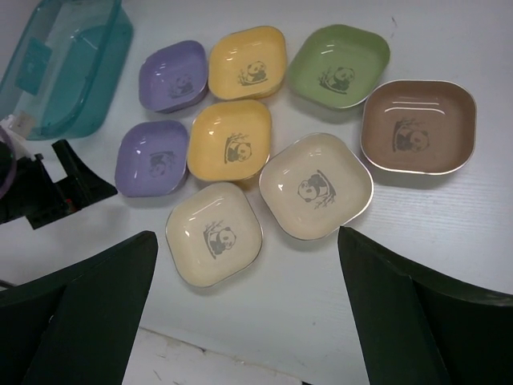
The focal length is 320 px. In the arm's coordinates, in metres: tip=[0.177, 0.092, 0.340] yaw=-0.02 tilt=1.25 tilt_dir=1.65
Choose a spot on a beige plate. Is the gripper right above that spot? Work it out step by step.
Beige plate: at (316, 186)
Where the gripper would land: (322, 286)
Error right in the picture: about 0.003 m
Error up in the picture: about 0.146 m
Picture right, in the arm's axes = (cos(yaw), sin(yaw)) = (cos(-0.02), sin(-0.02)) = (1.000, -0.020)
Picture up, in the arm's axes = (-sin(yaw), cos(yaw)) = (0.020, 1.000)
Move = error right * picture right + error up * picture up = 0.003 * (1.000, -0.020) + 0.146 * (0.020, 1.000) = (0.006, 0.146) m
New position = tip + move = (0.177, 0.092) + (0.006, 0.146) = (0.183, 0.238) m
Length of the move = sqrt(0.006^2 + 0.146^2) = 0.146 m
Lined up (within 0.02 m)? 0.146 >= 0.02, so no
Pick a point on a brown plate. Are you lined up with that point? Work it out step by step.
Brown plate: at (419, 122)
Where the gripper would land: (322, 286)
Error right in the picture: about 0.161 m
Error up in the picture: about 0.227 m
Picture right, in the arm's axes = (cos(yaw), sin(yaw)) = (cos(-0.02), sin(-0.02)) = (1.000, -0.020)
Picture up, in the arm's axes = (-sin(yaw), cos(yaw)) = (0.020, 1.000)
Move = error right * picture right + error up * picture up = 0.161 * (1.000, -0.020) + 0.227 * (0.020, 1.000) = (0.166, 0.224) m
New position = tip + move = (0.177, 0.092) + (0.166, 0.224) = (0.343, 0.316) m
Length of the move = sqrt(0.166^2 + 0.224^2) = 0.279 m
Lined up (within 0.02 m)? 0.279 >= 0.02, so no
